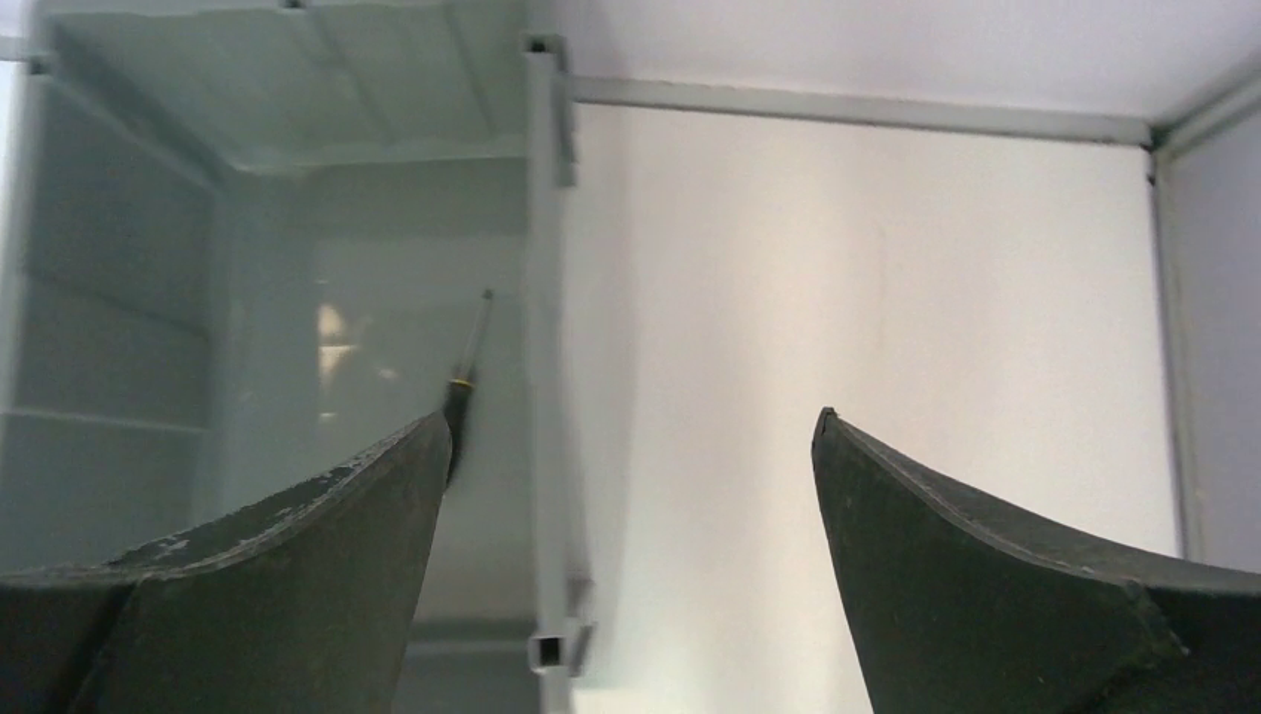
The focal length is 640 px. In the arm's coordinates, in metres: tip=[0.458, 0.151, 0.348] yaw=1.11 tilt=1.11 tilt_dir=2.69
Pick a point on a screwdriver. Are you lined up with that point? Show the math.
Screwdriver: pixel (461, 386)
Spot straight below the gripper: (635, 478)
Gap right in the picture ≈ -0.128 m
Gap up in the picture ≈ 0.067 m
Picture right, in the arm's axes = (cos(yaw), sin(yaw)) = (cos(1.11), sin(1.11)) = (0.445, 0.896)
Picture up, in the arm's axes = (-sin(yaw), cos(yaw)) = (-0.896, 0.445)
Move = gap right × picture right + gap up × picture up = -0.128 × (0.445, 0.896) + 0.067 × (-0.896, 0.445) = (-0.117, -0.085) m
New position = tip + move = (0.458, 0.151) + (-0.117, -0.085) = (0.341, 0.066) m
Distance to move = √((-0.117)² + (-0.085)²) = 0.145 m
Lined up (within 0.02 m)? 0.145 ≥ 0.02, so no
